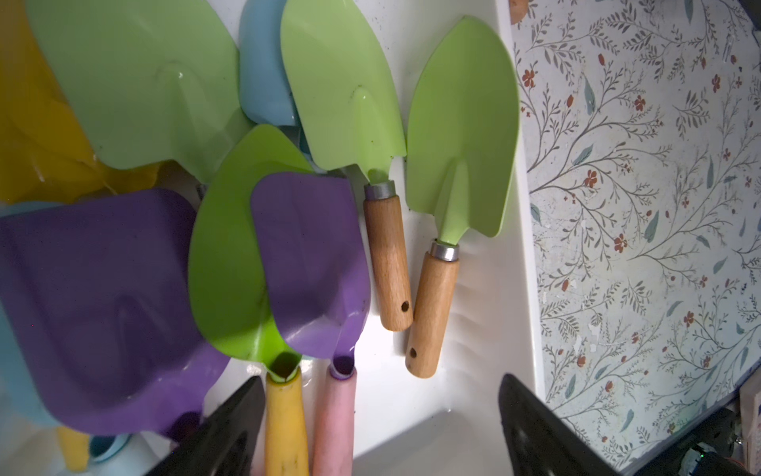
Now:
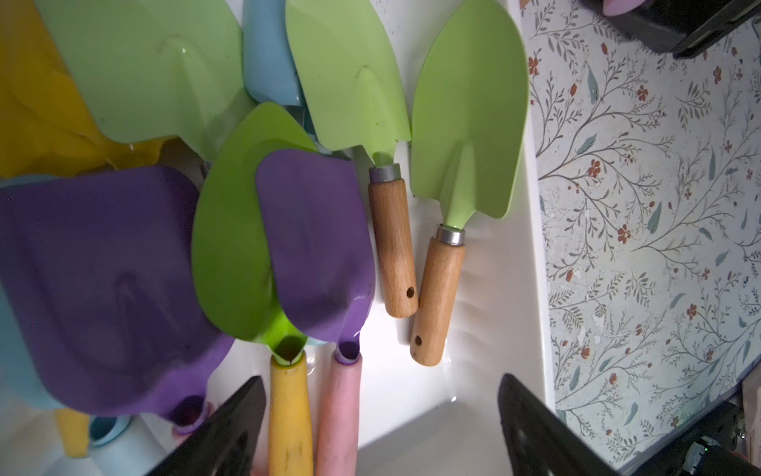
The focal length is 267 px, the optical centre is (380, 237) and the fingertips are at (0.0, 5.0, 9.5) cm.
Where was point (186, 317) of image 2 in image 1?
[183, 337]
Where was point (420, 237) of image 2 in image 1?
[416, 250]
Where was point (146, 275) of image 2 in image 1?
[144, 296]
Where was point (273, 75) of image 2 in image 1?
[268, 96]
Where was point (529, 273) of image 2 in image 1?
[521, 286]
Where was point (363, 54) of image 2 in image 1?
[358, 73]
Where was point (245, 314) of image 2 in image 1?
[240, 332]
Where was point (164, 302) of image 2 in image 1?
[162, 323]
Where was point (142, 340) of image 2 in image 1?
[140, 361]
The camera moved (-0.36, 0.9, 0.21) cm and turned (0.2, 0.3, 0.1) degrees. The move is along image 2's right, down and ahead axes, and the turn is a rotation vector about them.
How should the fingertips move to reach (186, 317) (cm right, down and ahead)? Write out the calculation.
Match in image 1: (183, 337)
Lens distortion: small
Corrected for the turn = (183, 337) rotated by (-0.2, -0.3, -0.1) degrees = (181, 339)
Shift in y = 339 − 317 = 22 px
Pixels from centre = 339 − 237 = 102 px
Depth = (focal length × move down − pixels from centre × move ahead) / shift = (267 × 0.9 − 102 × 0.21) / 22 = (240.3 − 21.42) / 22 = 218.88 / 22 = 9.9 cm
Right of the camera ≈ -7.2 cm
Down from the camera ≈ 2.8 cm
From the fingertips = (right, down, depth) − fingertips = (-7.2, 2.8, 9.9) − (0.0, 5.0, 9.5) = (-7.2, -2.2, 0.4) cm
Between the fingers? no
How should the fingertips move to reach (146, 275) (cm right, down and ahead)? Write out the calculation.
Match in image 1: (144, 296)
Lens distortion: small
Corrected for the turn = (144, 296) rotated by (-0.2, -0.3, -0.1) degrees = (141, 298)
Shift in y = 298 − 275 = 23 px
Pixels from centre = 298 − 237 = 61 px
Depth = (focal length × move down − pixels from centre × move ahead) / shift = (267 × 0.9 − 61 × 0.21) / 23 = (240.3 − 12.81) / 23 = 227.49 / 23 = 9.9 cm
Right of the camera = (x − centre x) × depth / focal length = (146 − 380) × 9.9 / 267 = -8.7 cm
Down from the camera = (y − centre y) × depth / focal length = (275 − 237) × 9.9 / 267 = 1.4 cm
From the fingertips = (right, down, depth) − fingertips = (-8.7, 1.4, 9.9) − (0.0, 5.0, 9.5) = (-8.7, -3.6, 0.4) cm
Between the fingers? no
